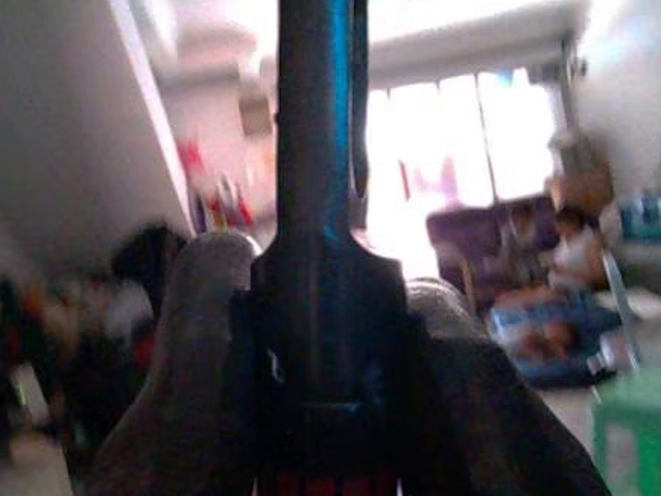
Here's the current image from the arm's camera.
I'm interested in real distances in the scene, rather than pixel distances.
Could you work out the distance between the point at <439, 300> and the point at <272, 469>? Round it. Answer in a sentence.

Between the point at <439, 300> and the point at <272, 469>, the distance is 3 centimetres.

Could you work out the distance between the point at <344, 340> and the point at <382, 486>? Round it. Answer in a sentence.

Between the point at <344, 340> and the point at <382, 486>, the distance is 2 centimetres.

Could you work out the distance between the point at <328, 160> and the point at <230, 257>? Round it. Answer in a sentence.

Between the point at <328, 160> and the point at <230, 257>, the distance is 2 centimetres.

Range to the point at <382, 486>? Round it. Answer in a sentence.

Looking through the camera, the point at <382, 486> is about 8 centimetres away.

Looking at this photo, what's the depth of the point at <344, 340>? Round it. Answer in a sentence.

The range from the camera to the point at <344, 340> is 8 centimetres.

